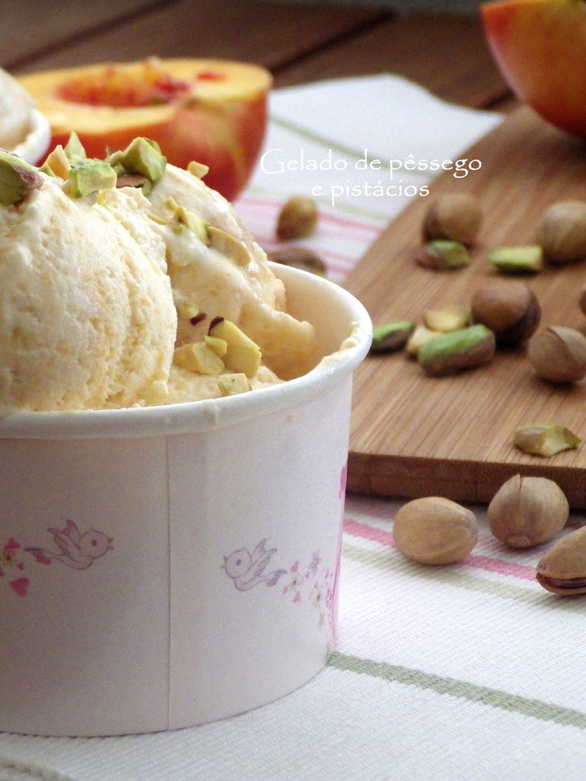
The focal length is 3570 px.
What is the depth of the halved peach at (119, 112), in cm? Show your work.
Edges: (17, 77), (260, 153)
True size ≈ 6.1 cm
Apparent size = √((260 - 17)² + (153 - 77)²) = 255 px
Distance = focal length · true size / apparent size = 3570 · 6.1 / 255 = 85.4 cm
